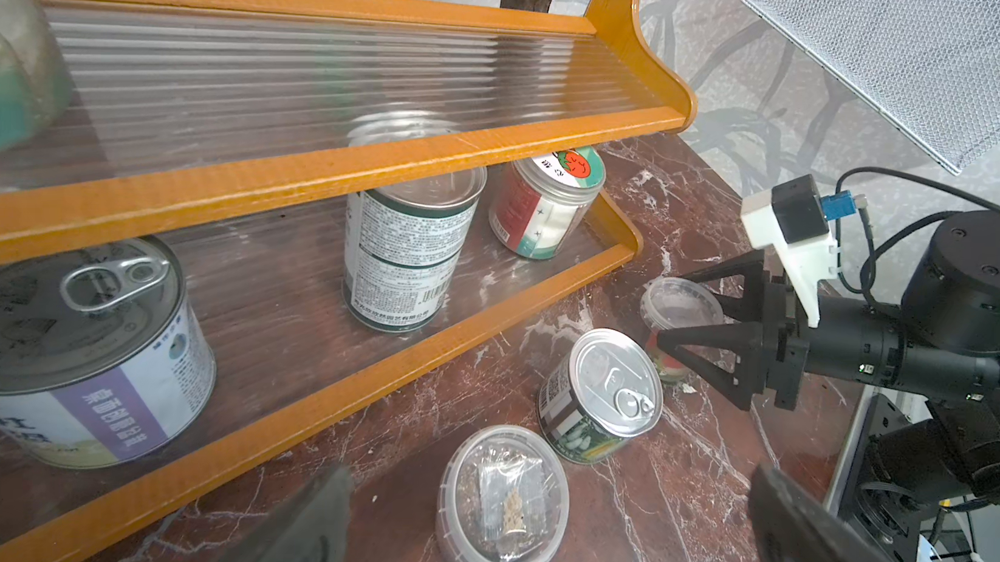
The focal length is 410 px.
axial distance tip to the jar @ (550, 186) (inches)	10.1
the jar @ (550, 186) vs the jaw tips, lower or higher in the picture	higher
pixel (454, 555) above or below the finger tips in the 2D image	below
